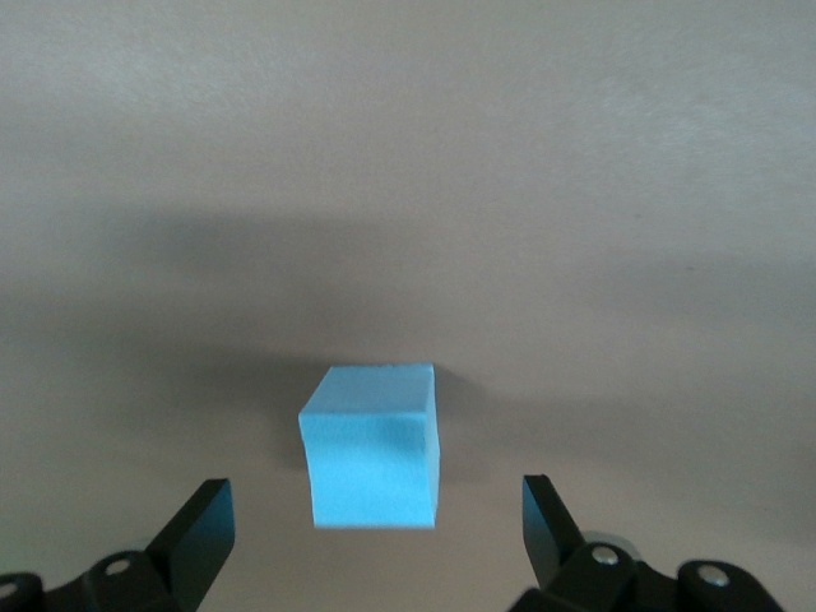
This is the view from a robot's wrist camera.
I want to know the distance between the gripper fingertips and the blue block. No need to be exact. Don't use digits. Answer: Fifty millimetres.
